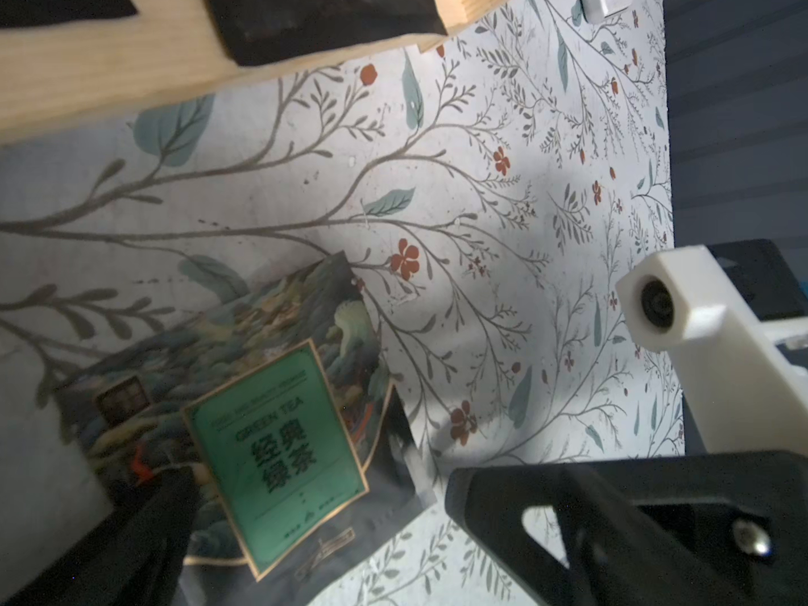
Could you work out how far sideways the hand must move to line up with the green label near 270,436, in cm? 2.9 cm to the left.
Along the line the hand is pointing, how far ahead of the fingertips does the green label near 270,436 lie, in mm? 15 mm.
